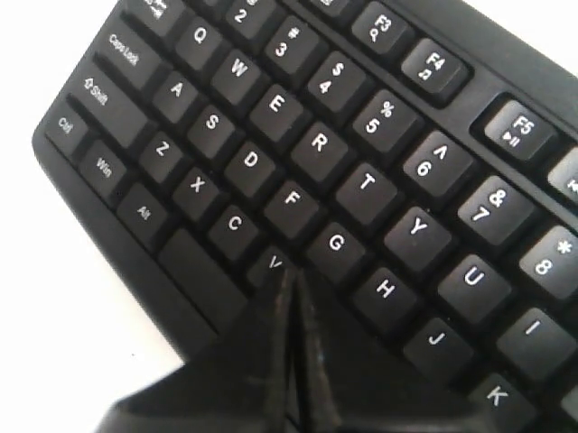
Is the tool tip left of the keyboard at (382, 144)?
yes
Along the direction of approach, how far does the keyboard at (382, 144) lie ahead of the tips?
0.027 metres
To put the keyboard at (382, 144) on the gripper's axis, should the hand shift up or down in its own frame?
up
